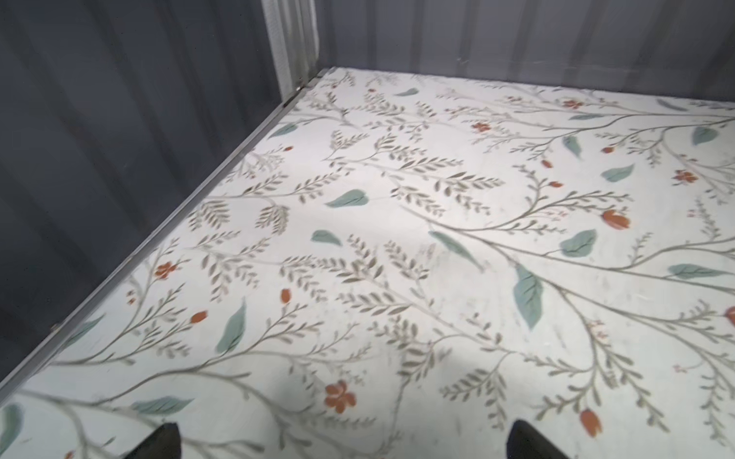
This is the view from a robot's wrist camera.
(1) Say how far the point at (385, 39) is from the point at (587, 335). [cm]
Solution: ~37.8 cm
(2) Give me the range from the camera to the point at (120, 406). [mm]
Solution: ~148 mm
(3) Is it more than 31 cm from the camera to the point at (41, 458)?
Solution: nope
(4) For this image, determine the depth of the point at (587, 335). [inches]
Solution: ~6.7 in
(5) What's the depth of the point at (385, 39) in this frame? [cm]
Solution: ~42.4 cm
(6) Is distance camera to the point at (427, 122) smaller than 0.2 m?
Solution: nope
